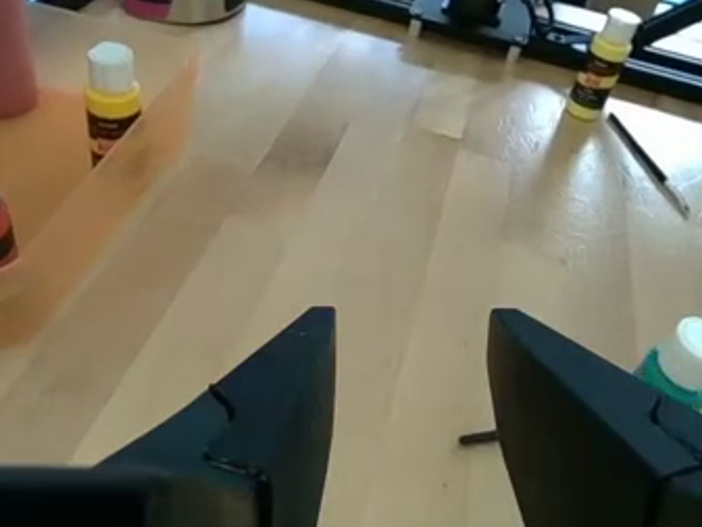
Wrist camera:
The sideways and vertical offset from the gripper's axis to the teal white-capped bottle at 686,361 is 0.141 m right and 0.107 m down.
